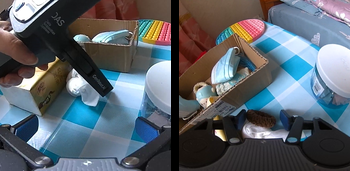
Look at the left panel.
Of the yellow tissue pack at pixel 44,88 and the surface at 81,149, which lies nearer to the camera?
Should be the surface at 81,149.
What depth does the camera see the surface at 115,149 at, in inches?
The camera is 7.2 in from the surface at 115,149.
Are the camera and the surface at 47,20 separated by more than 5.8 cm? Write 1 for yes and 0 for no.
1
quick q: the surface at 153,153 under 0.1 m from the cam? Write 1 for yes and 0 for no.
1
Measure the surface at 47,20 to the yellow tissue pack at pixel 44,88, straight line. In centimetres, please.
Close to 14.0 cm.
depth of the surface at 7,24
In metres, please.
0.147 m from the camera.
